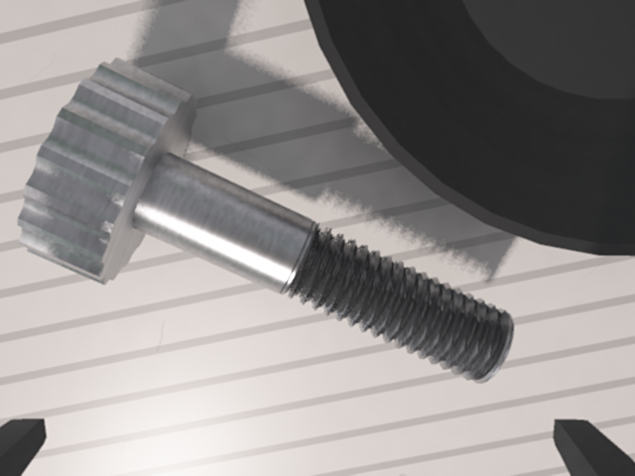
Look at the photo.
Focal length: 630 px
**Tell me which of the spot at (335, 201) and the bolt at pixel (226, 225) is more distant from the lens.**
The spot at (335, 201).

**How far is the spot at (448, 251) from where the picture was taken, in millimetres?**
Roughly 173 mm.

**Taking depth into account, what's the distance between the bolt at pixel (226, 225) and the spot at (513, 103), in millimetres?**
Roughly 76 mm.

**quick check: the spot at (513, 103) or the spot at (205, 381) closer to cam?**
The spot at (513, 103).

